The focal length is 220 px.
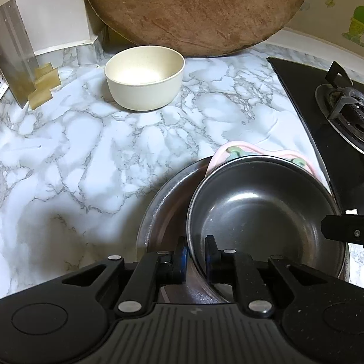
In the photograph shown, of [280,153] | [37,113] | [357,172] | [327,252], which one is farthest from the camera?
[37,113]

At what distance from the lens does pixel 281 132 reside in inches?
11.80

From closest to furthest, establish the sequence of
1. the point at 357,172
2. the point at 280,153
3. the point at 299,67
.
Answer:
the point at 280,153 → the point at 357,172 → the point at 299,67

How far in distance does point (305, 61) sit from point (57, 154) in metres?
0.579

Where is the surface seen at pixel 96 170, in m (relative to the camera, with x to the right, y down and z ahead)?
(-0.102, -0.014, 0.251)

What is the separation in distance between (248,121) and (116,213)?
0.221m

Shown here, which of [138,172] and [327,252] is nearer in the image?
[327,252]

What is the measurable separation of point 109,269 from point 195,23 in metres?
0.395

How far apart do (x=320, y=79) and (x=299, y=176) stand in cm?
38.6

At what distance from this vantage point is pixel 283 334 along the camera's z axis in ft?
0.144

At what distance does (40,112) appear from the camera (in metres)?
0.301

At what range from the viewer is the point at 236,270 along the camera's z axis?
0.272ft

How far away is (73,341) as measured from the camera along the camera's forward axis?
0.041m

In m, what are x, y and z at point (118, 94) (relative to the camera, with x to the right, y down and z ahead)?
(-0.086, -0.115, 0.271)

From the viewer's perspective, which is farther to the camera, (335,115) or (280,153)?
(335,115)

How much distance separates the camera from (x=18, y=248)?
19.6 cm

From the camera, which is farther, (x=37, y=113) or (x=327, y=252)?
(x=37, y=113)

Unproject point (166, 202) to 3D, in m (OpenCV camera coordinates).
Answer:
(-0.012, 0.015, 0.169)

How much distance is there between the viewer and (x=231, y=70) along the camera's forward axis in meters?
0.372

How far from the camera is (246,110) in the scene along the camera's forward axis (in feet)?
1.038

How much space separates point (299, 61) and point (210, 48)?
0.246 metres

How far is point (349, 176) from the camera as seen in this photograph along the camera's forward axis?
0.259 meters

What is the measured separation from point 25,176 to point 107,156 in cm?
12.2
